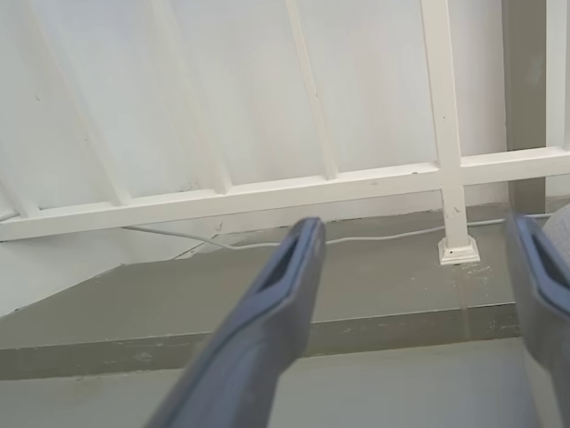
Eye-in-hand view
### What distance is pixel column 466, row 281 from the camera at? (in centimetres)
Roughly 73.2 centimetres from the viewpoint.

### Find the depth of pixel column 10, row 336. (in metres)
Its depth is about 0.973 metres.

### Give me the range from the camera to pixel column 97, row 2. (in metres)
Depth: 0.975 metres.

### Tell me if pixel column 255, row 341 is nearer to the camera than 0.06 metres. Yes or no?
No

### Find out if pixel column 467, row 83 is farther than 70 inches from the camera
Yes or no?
No

